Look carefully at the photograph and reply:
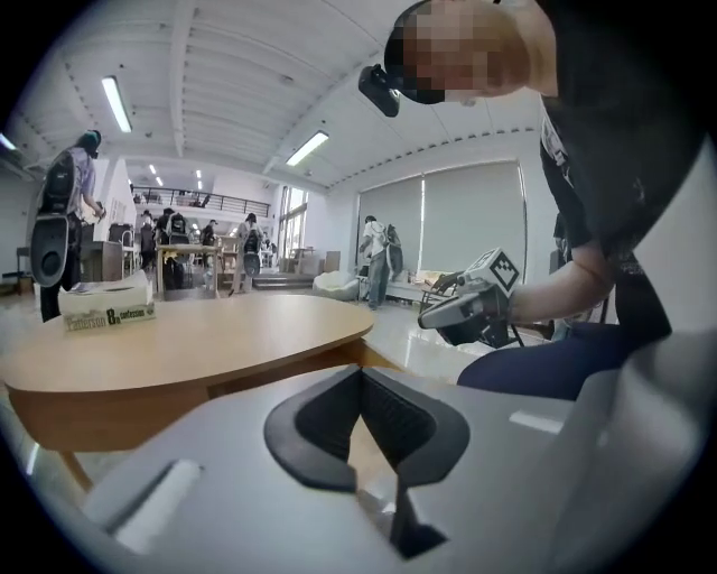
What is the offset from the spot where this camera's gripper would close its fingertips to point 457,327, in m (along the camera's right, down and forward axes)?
(0.163, 0.022, 0.150)

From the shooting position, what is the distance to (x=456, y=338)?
268 mm

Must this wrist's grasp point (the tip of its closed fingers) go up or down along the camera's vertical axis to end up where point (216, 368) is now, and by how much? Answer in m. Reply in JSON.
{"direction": "down", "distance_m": 0.070}

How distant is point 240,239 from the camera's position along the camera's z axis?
2.651 metres

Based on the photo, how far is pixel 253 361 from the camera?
22.9 centimetres

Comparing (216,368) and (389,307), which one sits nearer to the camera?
(216,368)

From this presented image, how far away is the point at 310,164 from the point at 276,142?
996 mm

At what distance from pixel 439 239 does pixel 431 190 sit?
3.314ft

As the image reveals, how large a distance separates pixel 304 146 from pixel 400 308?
3.164 metres

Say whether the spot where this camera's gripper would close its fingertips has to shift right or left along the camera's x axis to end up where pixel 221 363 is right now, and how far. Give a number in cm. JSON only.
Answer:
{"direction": "left", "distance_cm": 21.6}

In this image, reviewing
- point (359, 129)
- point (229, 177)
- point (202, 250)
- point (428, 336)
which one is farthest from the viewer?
point (229, 177)

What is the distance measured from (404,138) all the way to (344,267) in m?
3.160

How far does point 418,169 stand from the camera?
9.538 feet

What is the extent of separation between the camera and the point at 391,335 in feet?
5.197

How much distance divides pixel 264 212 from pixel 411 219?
7609 mm

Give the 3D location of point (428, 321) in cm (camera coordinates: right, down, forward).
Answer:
(10.6, 5.6, 23.9)

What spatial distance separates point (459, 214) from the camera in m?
2.595

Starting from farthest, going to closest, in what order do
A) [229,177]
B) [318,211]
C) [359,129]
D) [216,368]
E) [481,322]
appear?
[229,177]
[318,211]
[359,129]
[481,322]
[216,368]

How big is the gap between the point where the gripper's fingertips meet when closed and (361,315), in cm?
44.1

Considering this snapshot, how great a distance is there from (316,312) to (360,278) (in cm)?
271.7

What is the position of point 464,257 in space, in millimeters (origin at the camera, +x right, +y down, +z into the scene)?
(1829, -460, 2603)

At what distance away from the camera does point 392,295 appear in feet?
10.996

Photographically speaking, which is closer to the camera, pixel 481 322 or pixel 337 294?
pixel 481 322

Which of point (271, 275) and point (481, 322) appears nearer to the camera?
point (481, 322)

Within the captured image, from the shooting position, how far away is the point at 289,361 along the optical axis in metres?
0.263

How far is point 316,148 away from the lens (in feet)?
9.173

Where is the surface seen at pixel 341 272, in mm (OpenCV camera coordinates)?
(-351, -239, 3599)
